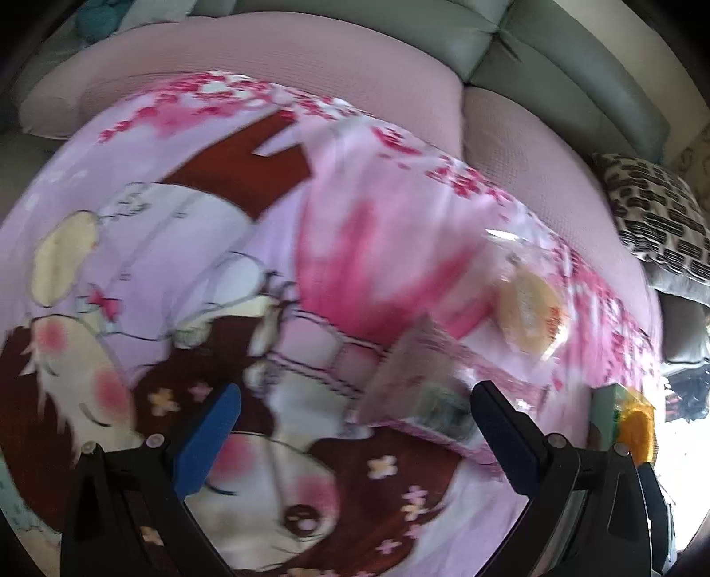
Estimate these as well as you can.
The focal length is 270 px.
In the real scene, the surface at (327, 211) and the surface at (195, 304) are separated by 8.8 centimeters, point to point.
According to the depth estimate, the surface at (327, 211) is 15.0 centimeters from the camera.
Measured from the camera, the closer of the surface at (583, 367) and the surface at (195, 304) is the surface at (195, 304).
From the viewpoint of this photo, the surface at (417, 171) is 19.4 centimeters away.
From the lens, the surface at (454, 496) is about 11.9 centimeters away.
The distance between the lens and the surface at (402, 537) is 10.4 centimeters.
